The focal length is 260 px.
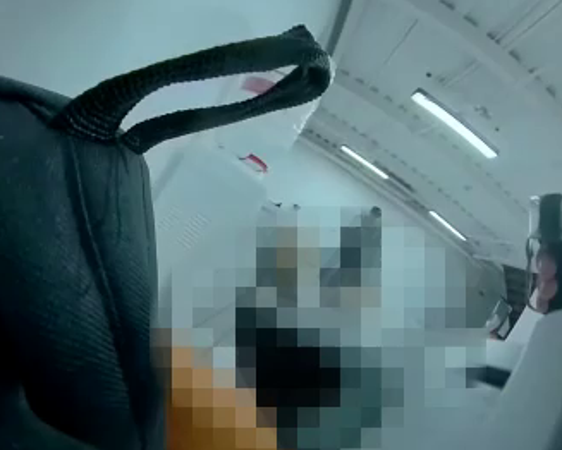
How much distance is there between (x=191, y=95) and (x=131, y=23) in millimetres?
362

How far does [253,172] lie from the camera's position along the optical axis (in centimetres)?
85.7

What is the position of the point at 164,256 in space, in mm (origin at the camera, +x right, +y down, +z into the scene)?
(-383, 119, 824)

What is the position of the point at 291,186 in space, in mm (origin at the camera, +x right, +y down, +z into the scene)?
(279, -970, 6775)

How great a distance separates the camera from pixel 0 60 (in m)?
0.15

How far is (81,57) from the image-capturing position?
0.27m

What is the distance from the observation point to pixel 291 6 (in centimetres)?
101.5

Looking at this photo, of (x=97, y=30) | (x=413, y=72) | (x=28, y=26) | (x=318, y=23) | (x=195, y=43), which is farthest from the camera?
(x=413, y=72)

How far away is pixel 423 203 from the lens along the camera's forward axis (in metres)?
6.92

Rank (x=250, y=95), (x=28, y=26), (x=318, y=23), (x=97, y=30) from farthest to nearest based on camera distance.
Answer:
(x=318, y=23) → (x=250, y=95) → (x=97, y=30) → (x=28, y=26)

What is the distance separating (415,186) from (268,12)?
251.05 inches

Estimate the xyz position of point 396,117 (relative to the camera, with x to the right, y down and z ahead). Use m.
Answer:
(1.914, -1.604, 4.060)

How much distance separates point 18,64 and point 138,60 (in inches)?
10.07

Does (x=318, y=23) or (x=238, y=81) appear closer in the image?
(x=238, y=81)

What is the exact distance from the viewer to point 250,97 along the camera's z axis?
810mm

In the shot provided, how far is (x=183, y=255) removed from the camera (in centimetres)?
82.8

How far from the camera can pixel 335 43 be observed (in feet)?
9.86

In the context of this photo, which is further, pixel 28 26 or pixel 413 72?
pixel 413 72

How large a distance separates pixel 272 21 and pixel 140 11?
80.0cm

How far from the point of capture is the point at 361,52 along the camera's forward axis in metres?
3.20

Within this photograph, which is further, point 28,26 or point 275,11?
point 275,11

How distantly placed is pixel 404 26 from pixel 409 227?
5417mm

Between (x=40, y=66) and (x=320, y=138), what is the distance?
7103 mm
